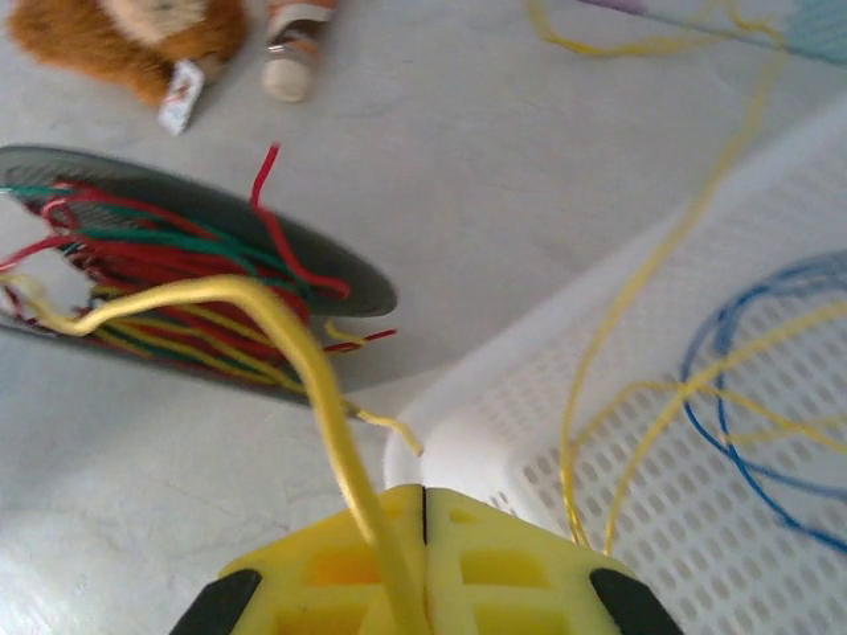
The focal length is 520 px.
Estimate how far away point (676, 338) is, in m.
0.289
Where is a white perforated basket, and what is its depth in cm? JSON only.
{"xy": [731, 572], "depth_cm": 26.1}
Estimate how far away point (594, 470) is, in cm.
29.0
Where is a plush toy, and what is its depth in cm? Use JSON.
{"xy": [127, 42], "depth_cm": 41.3}
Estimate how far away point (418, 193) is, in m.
0.369
